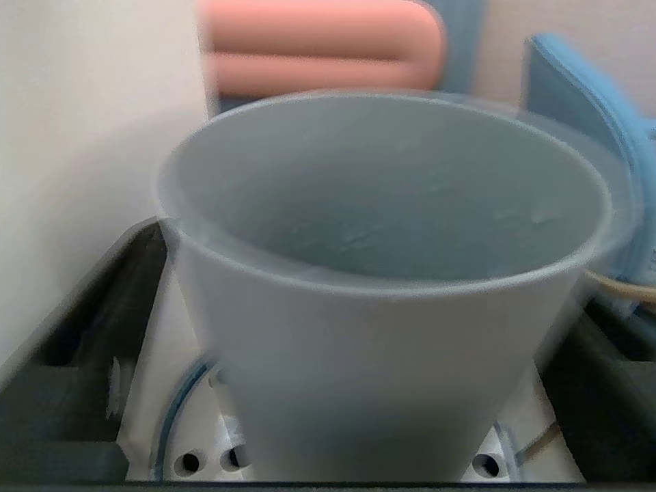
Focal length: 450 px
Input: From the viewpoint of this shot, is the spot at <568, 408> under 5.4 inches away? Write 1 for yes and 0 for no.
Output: 1
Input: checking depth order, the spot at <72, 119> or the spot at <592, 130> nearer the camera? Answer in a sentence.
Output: Between the spot at <72, 119> and the spot at <592, 130>, the one closer to the camera is the spot at <72, 119>.
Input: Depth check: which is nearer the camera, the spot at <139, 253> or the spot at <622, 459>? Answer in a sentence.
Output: For the spot at <139, 253> versus the spot at <622, 459>, closer to the camera is the spot at <622, 459>.
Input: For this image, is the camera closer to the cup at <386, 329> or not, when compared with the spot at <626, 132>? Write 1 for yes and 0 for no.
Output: 1
